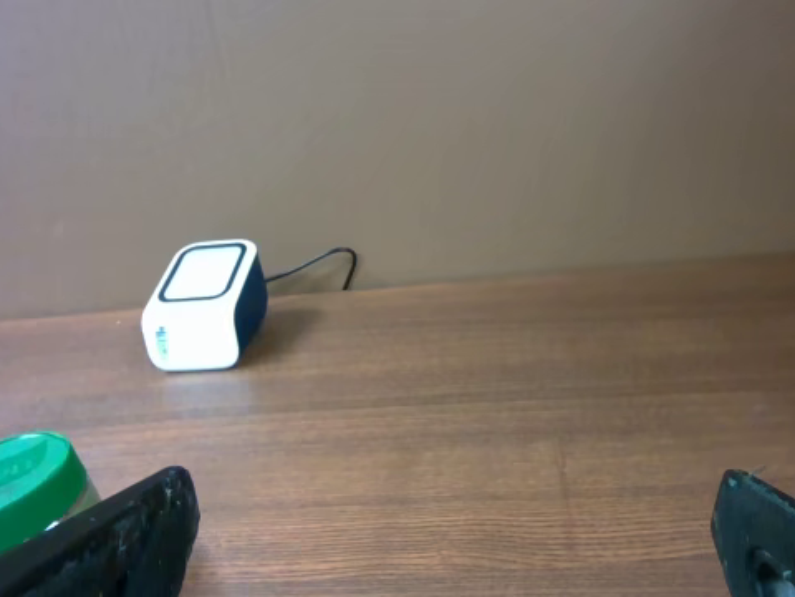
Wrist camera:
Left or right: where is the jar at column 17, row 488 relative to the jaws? Left
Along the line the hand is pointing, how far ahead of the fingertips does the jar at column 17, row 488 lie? 11.9 cm
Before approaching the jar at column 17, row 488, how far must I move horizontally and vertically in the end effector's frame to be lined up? 20.9 cm to the left, 11.7 cm down
